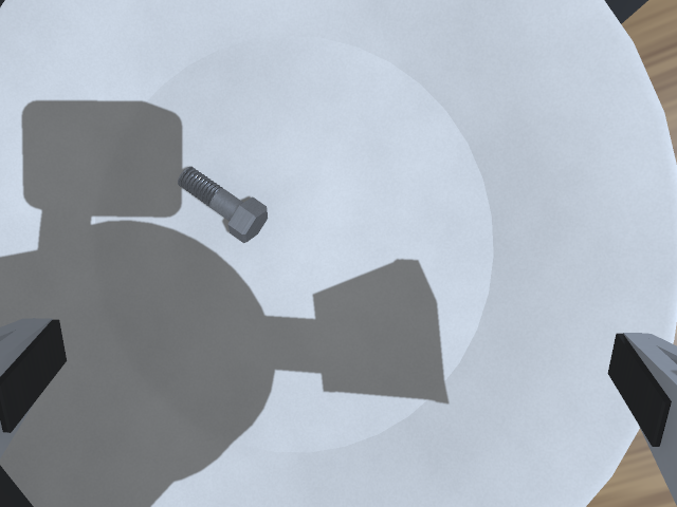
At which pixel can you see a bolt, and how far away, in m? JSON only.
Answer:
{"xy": [225, 204], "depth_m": 0.210}

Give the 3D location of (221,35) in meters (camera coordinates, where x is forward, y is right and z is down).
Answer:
(0.217, -0.039, -0.073)

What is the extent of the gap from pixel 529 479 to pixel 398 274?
7.3 centimetres

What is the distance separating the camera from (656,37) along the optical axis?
0.192 meters

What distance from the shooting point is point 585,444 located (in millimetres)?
182

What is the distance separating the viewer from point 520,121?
19.1 centimetres

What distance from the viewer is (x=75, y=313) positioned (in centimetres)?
23.2

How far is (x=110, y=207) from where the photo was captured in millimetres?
231

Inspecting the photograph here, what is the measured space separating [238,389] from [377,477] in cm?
5.5

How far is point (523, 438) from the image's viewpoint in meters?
0.191

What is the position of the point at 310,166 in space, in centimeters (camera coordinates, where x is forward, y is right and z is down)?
(21.3, -0.9, -2.9)

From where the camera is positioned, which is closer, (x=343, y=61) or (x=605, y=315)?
(x=605, y=315)

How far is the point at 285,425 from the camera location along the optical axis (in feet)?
0.716

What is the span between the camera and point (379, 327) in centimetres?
20.9

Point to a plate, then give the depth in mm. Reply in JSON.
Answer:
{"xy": [367, 268], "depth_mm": 210}

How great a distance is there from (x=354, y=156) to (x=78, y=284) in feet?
0.355

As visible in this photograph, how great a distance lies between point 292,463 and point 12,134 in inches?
5.80
